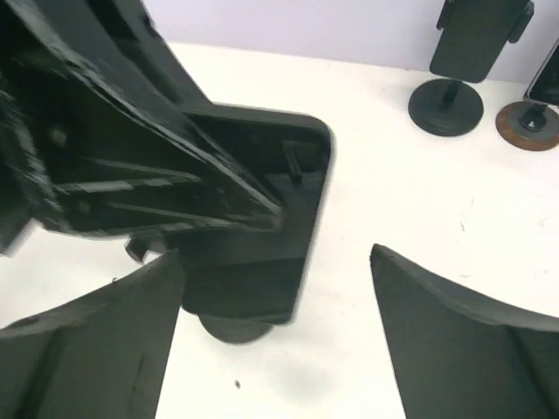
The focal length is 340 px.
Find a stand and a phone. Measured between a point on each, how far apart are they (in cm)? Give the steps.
Stand: at (445, 106), depth: about 53.0 cm
Phone: at (542, 91), depth: about 44.9 cm
Difference in the image plane: about 9.0 cm
Depth difference = 53.0 - 44.9 = 8.1 cm
Distance = sqrt(difference in the image plane^2 + depth difference^2) = sqrt(9.0^2 + 8.1^2) = 12.1 cm
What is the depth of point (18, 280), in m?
0.489
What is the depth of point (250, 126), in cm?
11.7
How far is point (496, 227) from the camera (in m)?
0.450
